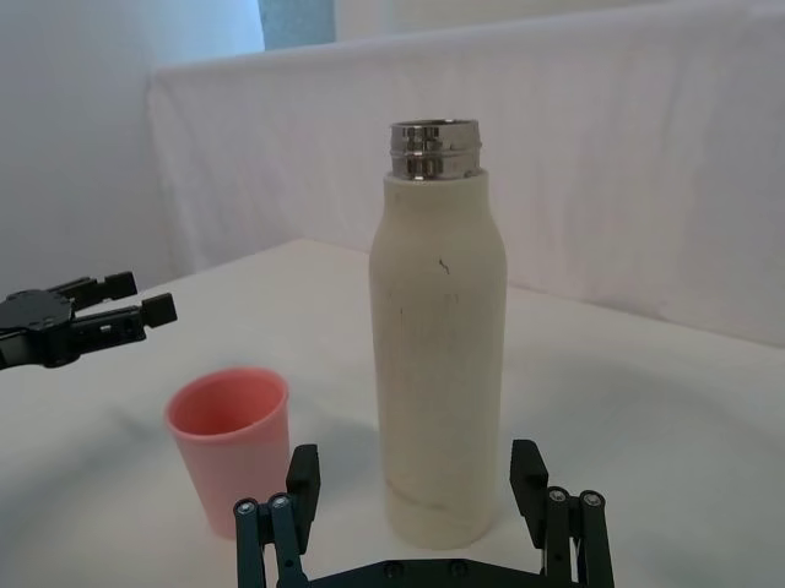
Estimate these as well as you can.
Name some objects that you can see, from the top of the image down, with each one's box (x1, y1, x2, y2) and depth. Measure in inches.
white metal bottle: [369, 120, 507, 549], 8.3 in
pink plastic cup: [166, 368, 289, 538], 12.0 in

